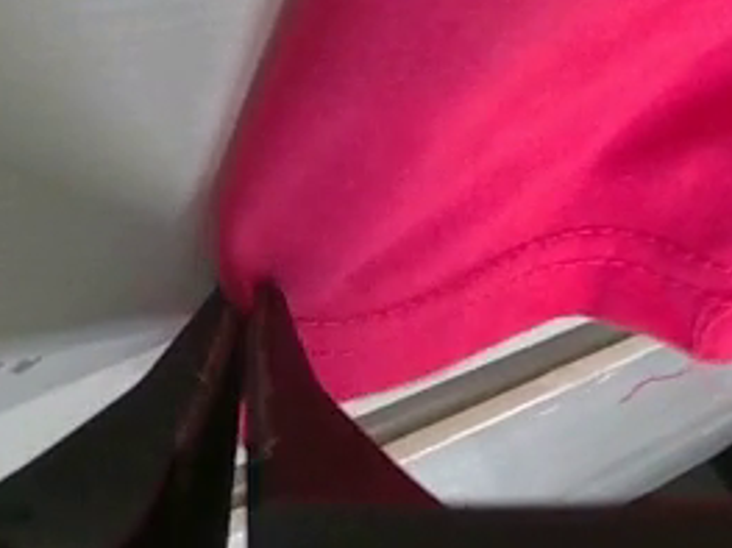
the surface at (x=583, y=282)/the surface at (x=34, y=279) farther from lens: surface at (x=583, y=282)
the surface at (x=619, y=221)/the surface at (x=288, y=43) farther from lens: surface at (x=619, y=221)
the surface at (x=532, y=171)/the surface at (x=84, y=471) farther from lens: surface at (x=532, y=171)
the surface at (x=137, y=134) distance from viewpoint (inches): 4.0
